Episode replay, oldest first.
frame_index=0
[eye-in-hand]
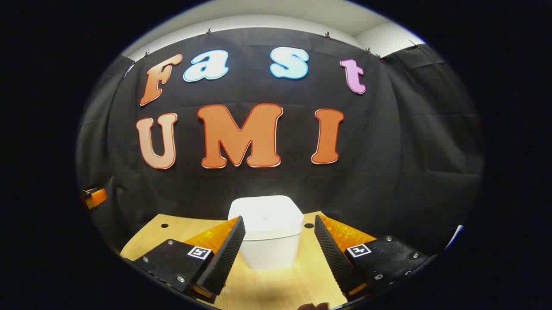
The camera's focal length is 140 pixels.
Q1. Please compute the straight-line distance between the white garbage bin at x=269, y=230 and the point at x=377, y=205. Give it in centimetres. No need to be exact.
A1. Approximately 71 cm

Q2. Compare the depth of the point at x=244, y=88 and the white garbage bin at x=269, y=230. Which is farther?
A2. The point at x=244, y=88

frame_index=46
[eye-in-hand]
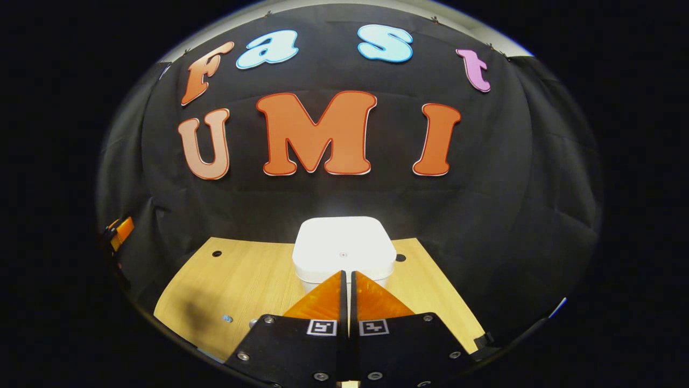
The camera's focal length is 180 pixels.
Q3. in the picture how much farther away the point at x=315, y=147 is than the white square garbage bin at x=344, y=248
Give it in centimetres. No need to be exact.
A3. Approximately 18 cm

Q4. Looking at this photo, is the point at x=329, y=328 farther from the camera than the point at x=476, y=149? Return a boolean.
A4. False

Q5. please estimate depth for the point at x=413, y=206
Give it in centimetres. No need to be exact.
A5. Approximately 64 cm

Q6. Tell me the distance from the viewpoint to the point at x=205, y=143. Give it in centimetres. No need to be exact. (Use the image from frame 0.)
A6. Approximately 52 cm

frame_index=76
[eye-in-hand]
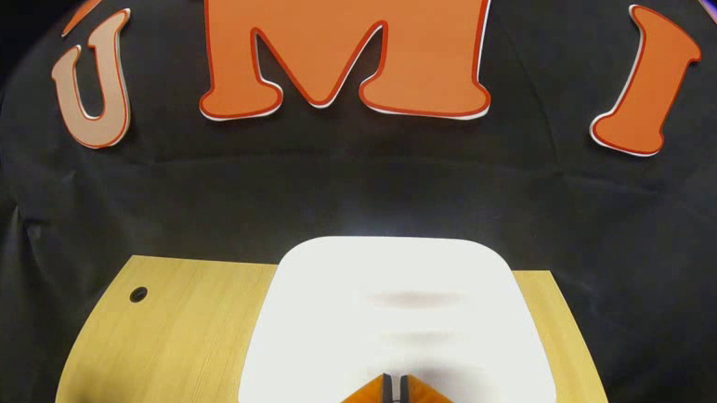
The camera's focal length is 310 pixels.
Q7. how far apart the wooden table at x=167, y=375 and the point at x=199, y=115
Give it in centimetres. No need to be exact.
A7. Approximately 48 cm

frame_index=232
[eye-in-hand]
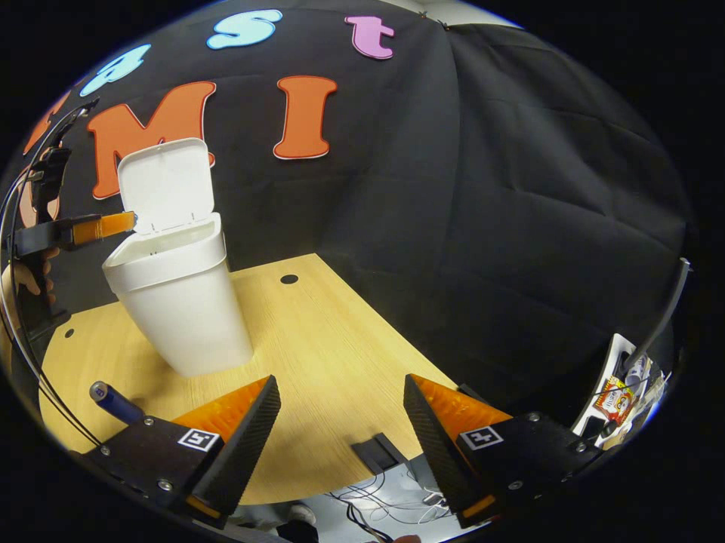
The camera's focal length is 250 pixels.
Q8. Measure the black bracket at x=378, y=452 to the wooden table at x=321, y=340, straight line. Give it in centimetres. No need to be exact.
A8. Approximately 29 cm

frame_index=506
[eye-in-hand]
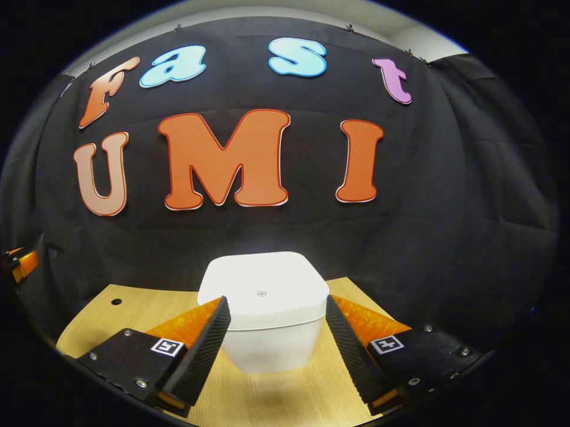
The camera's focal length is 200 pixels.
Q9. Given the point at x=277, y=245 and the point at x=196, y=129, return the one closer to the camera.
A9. The point at x=196, y=129

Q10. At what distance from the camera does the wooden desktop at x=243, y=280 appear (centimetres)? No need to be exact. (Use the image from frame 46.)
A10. Approximately 49 cm

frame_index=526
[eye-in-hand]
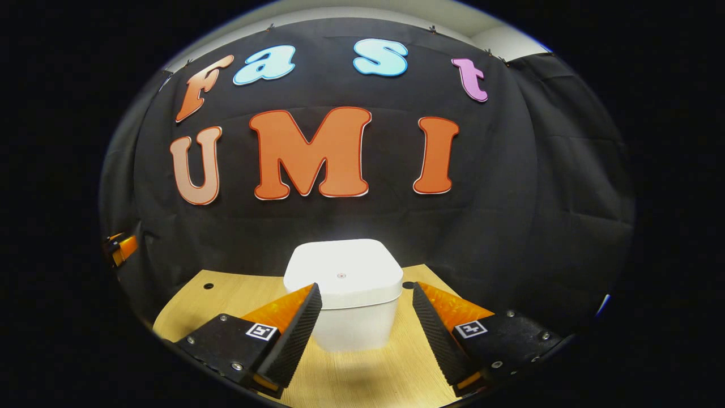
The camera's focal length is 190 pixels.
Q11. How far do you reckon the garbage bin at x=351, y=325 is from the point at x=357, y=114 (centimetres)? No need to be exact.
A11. Approximately 57 cm

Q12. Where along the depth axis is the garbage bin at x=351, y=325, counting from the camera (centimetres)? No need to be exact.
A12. Approximately 25 cm

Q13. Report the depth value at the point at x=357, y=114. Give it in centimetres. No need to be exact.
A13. Approximately 46 cm

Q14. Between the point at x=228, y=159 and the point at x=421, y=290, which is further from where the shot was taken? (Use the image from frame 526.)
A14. The point at x=228, y=159

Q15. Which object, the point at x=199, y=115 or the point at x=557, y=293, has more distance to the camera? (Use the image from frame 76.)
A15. The point at x=557, y=293

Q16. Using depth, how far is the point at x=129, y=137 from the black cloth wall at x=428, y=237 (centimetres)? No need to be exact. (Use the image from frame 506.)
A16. Approximately 110 cm

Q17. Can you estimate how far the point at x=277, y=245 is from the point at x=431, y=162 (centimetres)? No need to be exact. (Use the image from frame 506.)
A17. Approximately 71 cm

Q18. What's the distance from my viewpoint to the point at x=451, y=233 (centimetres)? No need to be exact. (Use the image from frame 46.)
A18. Approximately 69 cm

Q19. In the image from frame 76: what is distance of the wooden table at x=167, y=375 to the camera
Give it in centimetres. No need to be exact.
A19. Approximately 36 cm

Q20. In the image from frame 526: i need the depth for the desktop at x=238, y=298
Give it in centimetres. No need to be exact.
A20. Approximately 46 cm

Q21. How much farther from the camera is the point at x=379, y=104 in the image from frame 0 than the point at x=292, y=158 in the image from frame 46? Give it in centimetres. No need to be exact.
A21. 9 cm

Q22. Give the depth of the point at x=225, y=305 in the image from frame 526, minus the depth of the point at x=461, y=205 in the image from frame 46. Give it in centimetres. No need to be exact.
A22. -24 cm

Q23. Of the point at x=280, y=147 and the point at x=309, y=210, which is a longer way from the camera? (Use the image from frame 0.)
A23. The point at x=309, y=210

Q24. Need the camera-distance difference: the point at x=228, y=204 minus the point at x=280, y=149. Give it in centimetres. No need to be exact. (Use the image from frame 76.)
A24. Approximately 8 cm

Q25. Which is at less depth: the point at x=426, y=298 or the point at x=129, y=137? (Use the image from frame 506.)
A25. The point at x=129, y=137

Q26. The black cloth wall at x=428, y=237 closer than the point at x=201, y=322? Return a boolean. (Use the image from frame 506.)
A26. False

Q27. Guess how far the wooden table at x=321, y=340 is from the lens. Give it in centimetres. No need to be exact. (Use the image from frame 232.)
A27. Approximately 48 cm

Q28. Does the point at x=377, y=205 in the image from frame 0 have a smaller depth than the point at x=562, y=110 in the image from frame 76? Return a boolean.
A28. False

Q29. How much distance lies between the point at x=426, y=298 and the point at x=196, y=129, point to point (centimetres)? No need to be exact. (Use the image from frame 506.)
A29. Approximately 110 cm

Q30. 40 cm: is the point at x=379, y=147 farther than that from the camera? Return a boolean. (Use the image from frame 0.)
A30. True

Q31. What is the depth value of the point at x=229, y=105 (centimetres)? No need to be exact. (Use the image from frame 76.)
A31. Approximately 33 cm

